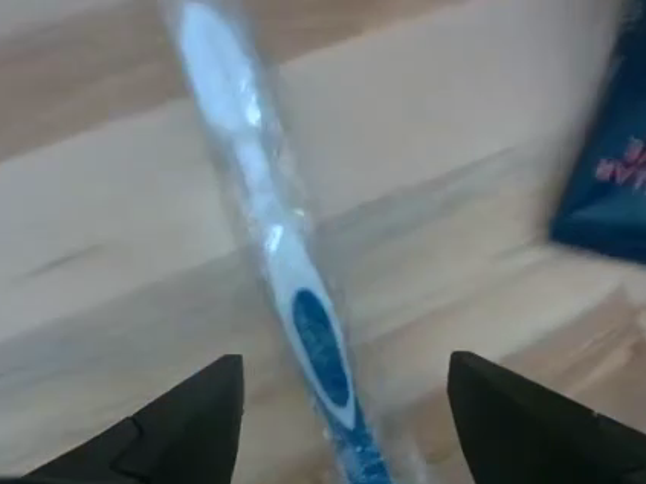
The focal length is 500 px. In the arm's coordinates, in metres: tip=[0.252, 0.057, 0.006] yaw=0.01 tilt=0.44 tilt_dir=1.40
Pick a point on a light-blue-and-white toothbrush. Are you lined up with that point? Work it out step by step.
Light-blue-and-white toothbrush: pixel (303, 298)
Spot straight below the gripper: (338, 357)
Gap right in the picture ≈ -0.010 m
Gap up in the picture ≈ 0.015 m
Picture right, in the arm's axes = (cos(yaw), sin(yaw)) = (cos(0.01), sin(0.01)) = (1.000, 0.010)
Picture up, in the arm's axes = (-sin(yaw), cos(yaw)) = (-0.010, 1.000)
Move = gap right × picture right + gap up × picture up = -0.010 × (1.000, 0.010) + 0.015 × (-0.010, 1.000) = (-0.010, 0.015) m
Goal = tip + move = (0.252, 0.057) + (-0.010, 0.015) = (0.242, 0.072) m
Distance to move = √((-0.010)² + 0.015²) = 0.018 m
Lined up (within 0.02 m)? 0.018 < 0.02, so yes
